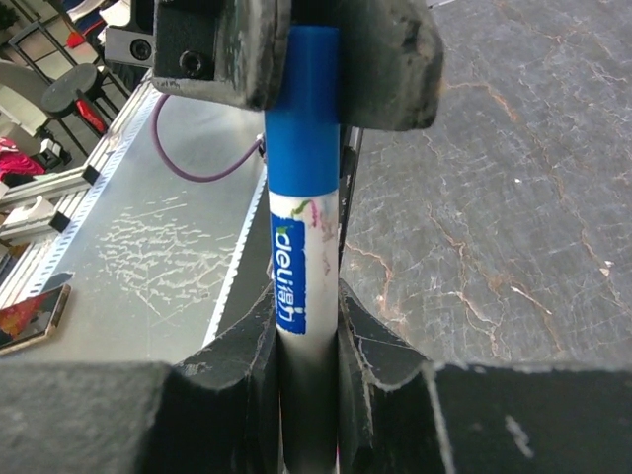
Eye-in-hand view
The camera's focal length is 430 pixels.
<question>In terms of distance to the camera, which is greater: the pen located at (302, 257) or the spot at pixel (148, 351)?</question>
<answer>spot at pixel (148, 351)</answer>
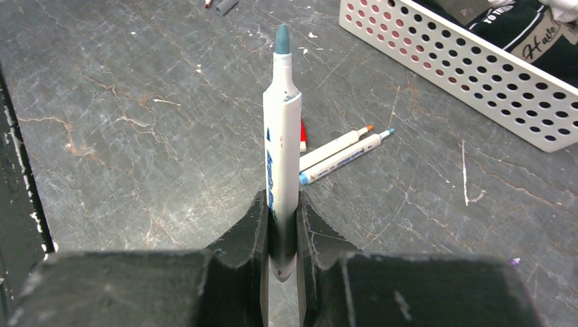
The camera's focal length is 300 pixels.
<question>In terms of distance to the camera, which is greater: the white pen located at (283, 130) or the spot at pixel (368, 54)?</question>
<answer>spot at pixel (368, 54)</answer>
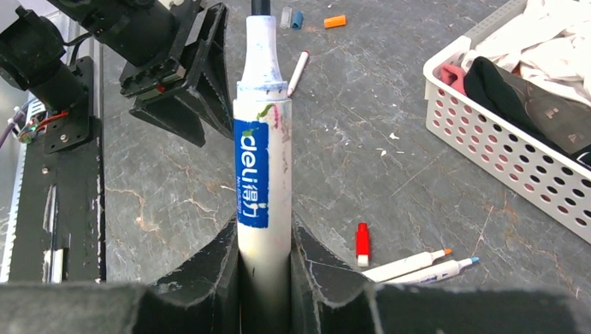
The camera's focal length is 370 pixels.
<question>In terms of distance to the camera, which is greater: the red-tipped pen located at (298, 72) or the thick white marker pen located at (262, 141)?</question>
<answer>red-tipped pen</answer>
